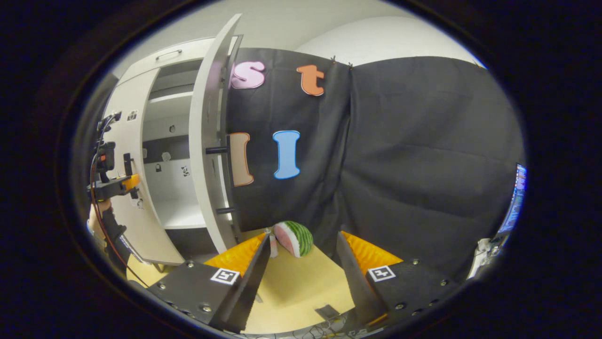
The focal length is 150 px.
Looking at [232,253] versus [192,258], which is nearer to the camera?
[232,253]

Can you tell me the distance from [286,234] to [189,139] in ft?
1.989

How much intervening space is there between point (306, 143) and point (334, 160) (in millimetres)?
203

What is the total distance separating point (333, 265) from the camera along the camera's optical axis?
51.7cm

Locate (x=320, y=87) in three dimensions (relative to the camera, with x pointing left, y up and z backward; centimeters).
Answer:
(-11.1, 56.7, -74.8)

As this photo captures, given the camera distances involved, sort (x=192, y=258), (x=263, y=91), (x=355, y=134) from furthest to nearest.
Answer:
(x=355, y=134) → (x=263, y=91) → (x=192, y=258)

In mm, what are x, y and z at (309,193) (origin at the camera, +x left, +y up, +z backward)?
(-41, -131, -856)

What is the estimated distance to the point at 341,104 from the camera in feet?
2.589

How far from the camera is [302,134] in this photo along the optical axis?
30.19 inches

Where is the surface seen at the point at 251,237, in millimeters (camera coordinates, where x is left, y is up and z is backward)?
(267, -389, -704)

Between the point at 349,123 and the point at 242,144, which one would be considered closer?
the point at 242,144

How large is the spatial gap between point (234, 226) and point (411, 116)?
833mm

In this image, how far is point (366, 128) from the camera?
73.4 centimetres

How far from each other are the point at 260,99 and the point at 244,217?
69.4cm

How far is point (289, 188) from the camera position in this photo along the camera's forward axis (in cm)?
81.1

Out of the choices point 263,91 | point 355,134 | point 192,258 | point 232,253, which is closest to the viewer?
point 232,253

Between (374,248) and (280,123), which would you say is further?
(280,123)

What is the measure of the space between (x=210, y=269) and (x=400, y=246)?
77.2 cm

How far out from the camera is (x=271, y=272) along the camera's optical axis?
0.479 m

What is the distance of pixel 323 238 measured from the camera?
1.000m

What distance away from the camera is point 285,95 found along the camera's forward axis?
2.258 feet

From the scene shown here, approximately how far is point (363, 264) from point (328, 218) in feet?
3.094

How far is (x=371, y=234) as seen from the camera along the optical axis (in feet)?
2.253
